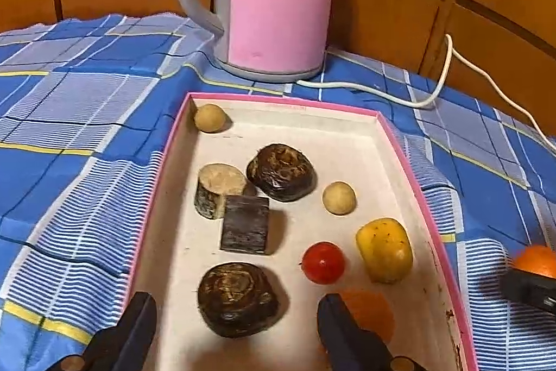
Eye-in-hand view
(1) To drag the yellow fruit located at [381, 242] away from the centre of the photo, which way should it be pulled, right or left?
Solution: right
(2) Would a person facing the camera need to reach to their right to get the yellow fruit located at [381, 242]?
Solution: no
